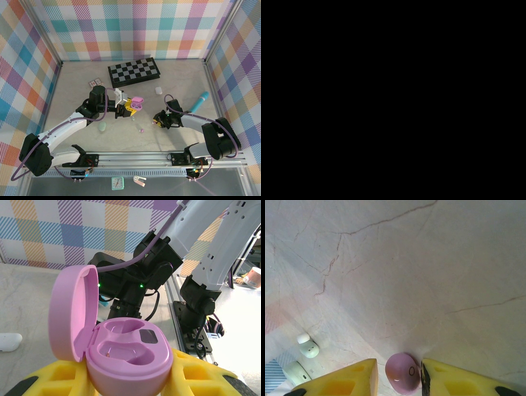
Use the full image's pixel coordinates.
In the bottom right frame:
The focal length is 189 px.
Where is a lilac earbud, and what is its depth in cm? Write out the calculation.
Location: (401, 373)
Opposite edges: (390, 357), (416, 388)
Span in pixels = √((416 − 390)² + (388 − 357)²) = 40 px
Real span ≈ 2.0 cm
Depth = focal length × real span ÷ span in pixels = 189 × 2.0 ÷ 40 = 9.4 cm
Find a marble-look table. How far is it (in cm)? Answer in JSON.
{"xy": [446, 254], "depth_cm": 5.5}
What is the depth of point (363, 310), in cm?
10.2
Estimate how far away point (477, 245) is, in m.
0.05
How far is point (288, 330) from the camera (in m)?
0.24
